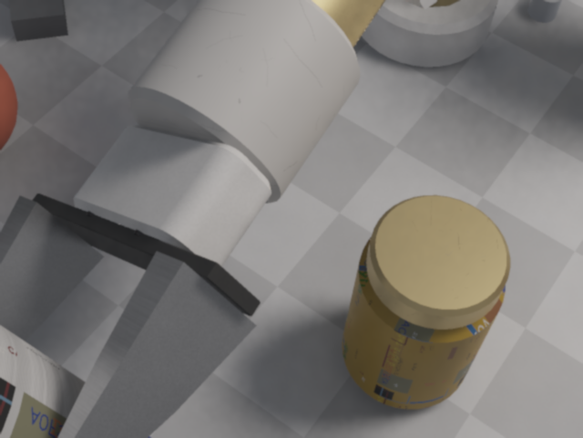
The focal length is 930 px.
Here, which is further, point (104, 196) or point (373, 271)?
point (373, 271)

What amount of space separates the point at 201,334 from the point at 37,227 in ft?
0.33

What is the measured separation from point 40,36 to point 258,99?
10.95 inches

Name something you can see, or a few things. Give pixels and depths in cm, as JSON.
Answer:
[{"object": "jar", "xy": [424, 300], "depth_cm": 35.7}]

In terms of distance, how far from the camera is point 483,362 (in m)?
0.45

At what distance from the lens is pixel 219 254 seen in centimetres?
31.2

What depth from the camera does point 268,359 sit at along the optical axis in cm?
44.6

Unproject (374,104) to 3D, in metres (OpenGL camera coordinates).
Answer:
(0.048, 0.066, -0.537)

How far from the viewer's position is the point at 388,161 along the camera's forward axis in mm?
515

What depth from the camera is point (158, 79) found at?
1.056 ft

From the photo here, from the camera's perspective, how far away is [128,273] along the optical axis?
46.8 cm

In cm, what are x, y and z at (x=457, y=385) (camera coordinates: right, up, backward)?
(7.7, -7.7, -42.8)

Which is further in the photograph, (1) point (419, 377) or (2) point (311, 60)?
(1) point (419, 377)

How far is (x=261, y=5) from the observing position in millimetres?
325

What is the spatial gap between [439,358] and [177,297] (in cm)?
14.5

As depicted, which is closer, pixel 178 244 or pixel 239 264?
pixel 178 244

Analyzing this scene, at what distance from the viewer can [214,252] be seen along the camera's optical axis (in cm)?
31.1

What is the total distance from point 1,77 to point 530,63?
307mm
